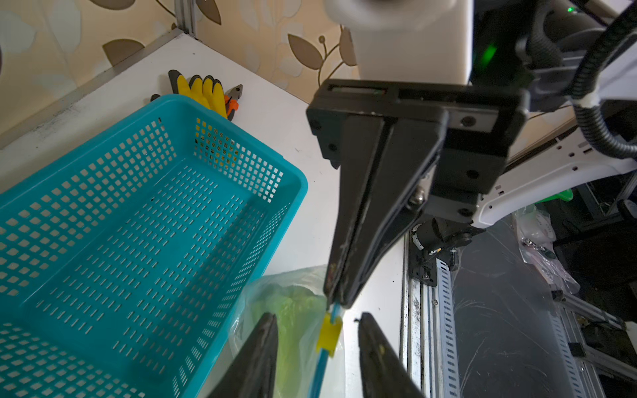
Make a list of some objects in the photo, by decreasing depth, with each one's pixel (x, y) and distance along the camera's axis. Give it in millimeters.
1. crumpled clear plastic bag: [535, 234], 712 mm
2. pliers with orange handle: [232, 96], 513 mm
3. yellow and black glove: [208, 92], 467 mm
4. teal plastic basket: [126, 260], 317 mm

